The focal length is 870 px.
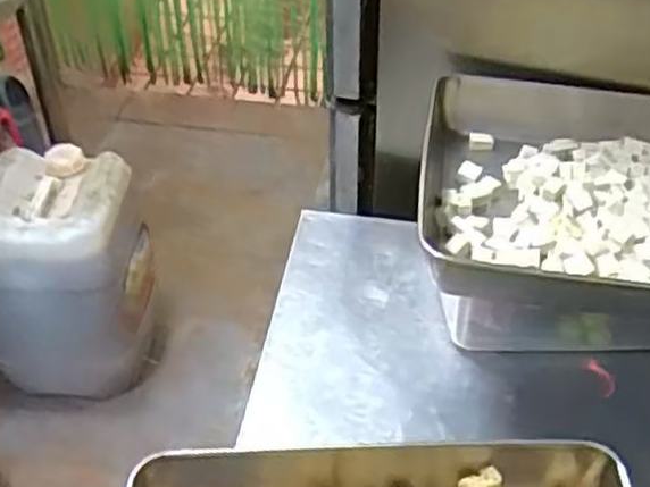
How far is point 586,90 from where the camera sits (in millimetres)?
804

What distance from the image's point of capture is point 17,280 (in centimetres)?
138.7

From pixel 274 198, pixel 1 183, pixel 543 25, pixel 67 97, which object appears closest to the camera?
pixel 543 25

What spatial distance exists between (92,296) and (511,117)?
820 millimetres

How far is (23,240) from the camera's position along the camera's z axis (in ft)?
4.48

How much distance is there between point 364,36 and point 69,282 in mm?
734

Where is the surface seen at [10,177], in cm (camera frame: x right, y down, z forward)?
(-52.9, -11.0, 150.8)

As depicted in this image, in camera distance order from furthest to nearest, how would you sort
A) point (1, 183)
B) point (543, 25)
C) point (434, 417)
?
1. point (1, 183)
2. point (543, 25)
3. point (434, 417)

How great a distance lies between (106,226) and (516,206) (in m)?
0.84

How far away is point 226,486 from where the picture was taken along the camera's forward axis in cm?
63.3

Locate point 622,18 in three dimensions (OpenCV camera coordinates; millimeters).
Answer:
(371, -280, 1069)

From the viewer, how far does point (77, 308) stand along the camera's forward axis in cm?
141.8

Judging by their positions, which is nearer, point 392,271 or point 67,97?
point 392,271

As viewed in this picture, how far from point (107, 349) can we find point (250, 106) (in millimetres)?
924

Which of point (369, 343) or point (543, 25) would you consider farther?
point (543, 25)

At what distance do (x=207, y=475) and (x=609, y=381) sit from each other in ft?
1.14

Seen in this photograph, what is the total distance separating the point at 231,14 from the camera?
2.39m

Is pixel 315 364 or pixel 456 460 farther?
pixel 315 364

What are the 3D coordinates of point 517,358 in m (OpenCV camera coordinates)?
(0.168, 0.100, 0.743)

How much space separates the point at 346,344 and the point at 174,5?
1.97 metres

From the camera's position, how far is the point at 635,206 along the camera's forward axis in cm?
70.7

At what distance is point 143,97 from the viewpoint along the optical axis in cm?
219.8

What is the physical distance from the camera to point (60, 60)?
2244mm
